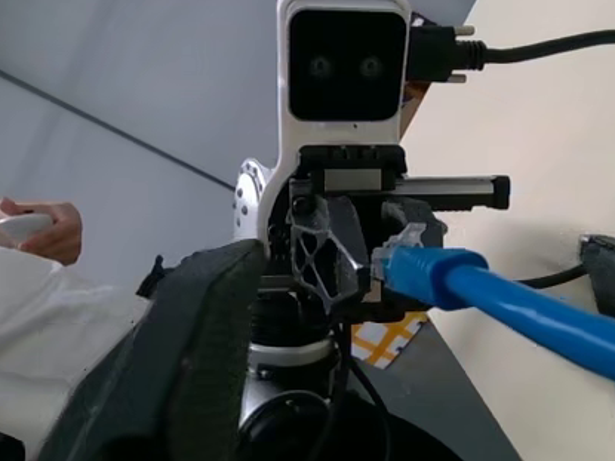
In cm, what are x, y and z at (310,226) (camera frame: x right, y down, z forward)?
(0.1, -0.2, 18.6)

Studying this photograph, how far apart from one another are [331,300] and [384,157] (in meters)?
0.06

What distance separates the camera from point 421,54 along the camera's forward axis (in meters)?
0.21

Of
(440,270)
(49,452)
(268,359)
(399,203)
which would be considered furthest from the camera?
(268,359)

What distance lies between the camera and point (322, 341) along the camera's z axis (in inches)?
12.23

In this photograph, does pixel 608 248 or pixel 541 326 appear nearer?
pixel 541 326

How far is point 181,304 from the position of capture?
0.07 metres

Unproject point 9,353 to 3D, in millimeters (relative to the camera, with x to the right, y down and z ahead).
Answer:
(-430, 178, 896)

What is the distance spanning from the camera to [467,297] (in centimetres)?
7.8

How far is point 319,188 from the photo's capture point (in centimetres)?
19.5

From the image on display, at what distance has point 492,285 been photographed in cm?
7.4

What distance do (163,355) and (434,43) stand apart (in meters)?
0.18

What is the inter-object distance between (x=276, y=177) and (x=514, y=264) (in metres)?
0.19

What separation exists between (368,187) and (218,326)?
128mm

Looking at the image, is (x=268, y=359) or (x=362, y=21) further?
(x=268, y=359)

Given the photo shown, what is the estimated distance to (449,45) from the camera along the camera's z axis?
0.21 meters

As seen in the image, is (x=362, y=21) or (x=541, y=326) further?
(x=362, y=21)

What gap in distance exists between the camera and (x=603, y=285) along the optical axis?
0.292 feet

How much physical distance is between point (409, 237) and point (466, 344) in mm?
232

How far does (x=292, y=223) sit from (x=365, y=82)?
0.178ft

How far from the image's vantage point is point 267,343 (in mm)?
306

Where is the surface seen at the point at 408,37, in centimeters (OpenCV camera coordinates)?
(3.5, -6.7, 19.7)

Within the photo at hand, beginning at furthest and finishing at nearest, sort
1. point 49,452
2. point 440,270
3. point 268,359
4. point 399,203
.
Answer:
1. point 268,359
2. point 399,203
3. point 440,270
4. point 49,452
